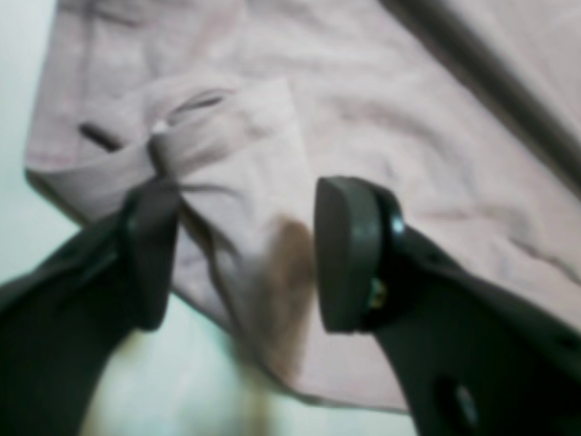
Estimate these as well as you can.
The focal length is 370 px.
I'd like to know which is nearer the camera: the point at (333,115) or the point at (89,71). point at (89,71)
i need the depth for the point at (233,393)
I need it in cm. 15.5
which of the point at (130,169) and the point at (474,58) does the camera see from farther away point at (474,58)
farther from camera: the point at (190,407) than the point at (538,130)? True or false? False
Say how far the point at (333,115) is from the point at (190,407). I need it in cm. 13.7
